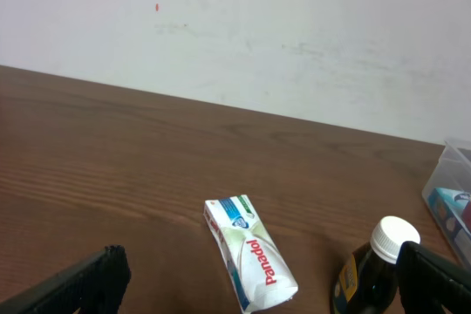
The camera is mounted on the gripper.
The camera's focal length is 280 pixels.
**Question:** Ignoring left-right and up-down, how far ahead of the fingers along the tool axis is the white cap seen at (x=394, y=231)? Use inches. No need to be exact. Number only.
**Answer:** 4

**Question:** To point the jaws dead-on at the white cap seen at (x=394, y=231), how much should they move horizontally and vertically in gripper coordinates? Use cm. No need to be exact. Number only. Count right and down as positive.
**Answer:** [10, 7]

